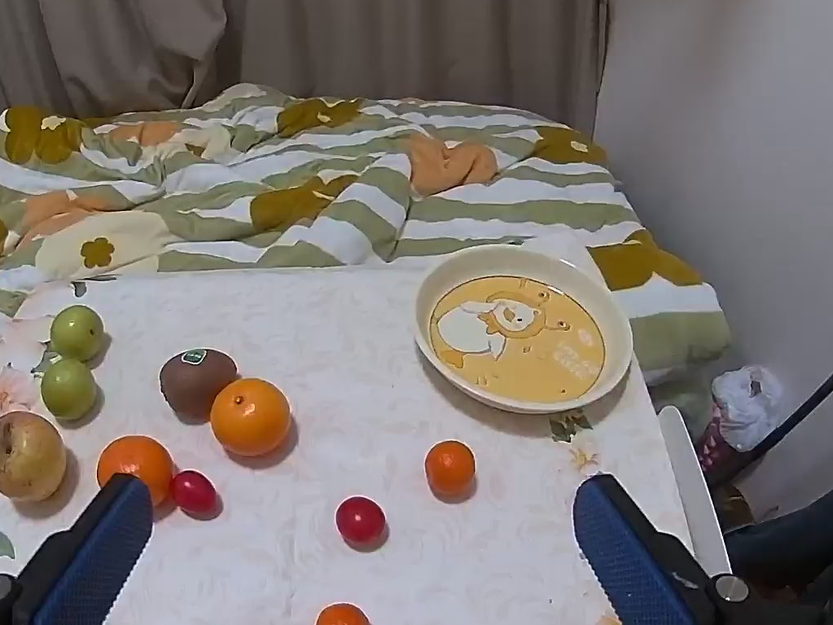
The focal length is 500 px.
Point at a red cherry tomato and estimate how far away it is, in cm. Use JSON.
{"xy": [195, 492], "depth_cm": 32.2}
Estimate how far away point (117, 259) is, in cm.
83.5
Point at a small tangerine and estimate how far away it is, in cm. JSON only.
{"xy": [449, 465], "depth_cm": 32.4}
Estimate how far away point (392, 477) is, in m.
0.352
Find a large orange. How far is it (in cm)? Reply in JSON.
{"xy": [250, 416], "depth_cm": 34.0}
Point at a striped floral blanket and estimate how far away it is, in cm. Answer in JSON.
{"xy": [197, 207], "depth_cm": 93.4}
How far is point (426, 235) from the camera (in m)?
0.885
